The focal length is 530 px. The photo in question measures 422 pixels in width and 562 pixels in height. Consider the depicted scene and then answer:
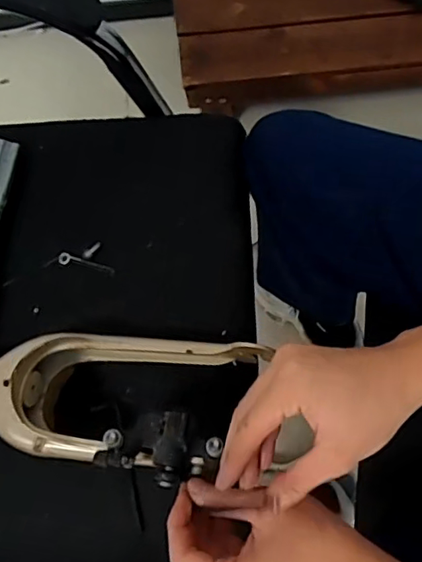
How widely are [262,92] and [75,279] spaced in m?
0.554

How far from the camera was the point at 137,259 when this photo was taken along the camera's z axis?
20.65 inches

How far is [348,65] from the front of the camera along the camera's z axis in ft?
2.780

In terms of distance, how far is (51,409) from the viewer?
1.635 ft

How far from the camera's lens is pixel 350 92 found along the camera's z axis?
96.0 centimetres

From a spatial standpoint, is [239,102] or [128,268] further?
[239,102]

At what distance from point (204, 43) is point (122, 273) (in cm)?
53.8

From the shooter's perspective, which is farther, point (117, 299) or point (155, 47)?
point (155, 47)

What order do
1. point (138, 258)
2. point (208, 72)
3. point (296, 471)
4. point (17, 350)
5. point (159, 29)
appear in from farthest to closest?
point (159, 29) > point (208, 72) > point (138, 258) > point (17, 350) > point (296, 471)

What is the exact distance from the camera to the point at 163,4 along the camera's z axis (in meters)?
1.044

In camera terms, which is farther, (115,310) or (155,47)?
(155,47)

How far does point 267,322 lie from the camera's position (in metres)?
0.928

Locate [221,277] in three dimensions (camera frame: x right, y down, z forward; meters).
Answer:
(0.013, -0.005, 0.525)

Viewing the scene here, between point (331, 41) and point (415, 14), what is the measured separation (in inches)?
6.20

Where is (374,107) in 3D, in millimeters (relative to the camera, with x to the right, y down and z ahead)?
(328, -349, 1007)

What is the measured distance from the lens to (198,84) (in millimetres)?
865

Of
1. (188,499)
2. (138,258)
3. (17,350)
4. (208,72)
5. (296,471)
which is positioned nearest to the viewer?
(296,471)

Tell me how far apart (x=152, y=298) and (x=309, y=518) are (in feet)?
0.784

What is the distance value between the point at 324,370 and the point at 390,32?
76.1 centimetres

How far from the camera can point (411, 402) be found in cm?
32.6

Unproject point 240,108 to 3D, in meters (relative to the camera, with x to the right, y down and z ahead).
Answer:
(0.056, -0.318, 0.955)

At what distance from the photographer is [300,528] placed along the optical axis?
35.6 cm

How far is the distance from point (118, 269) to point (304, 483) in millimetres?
275
